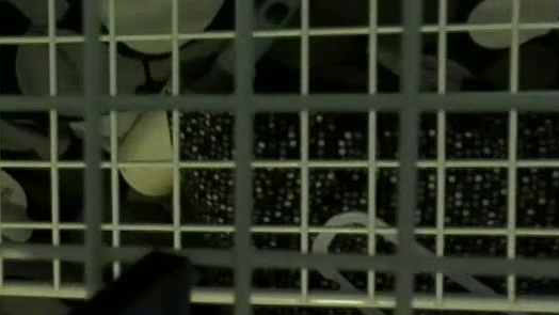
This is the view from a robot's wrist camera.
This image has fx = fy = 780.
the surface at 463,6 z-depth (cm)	51.6
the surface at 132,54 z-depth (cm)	55.6
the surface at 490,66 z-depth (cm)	54.3
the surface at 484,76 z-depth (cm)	54.7
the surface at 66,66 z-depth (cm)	54.2
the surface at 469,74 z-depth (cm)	54.8
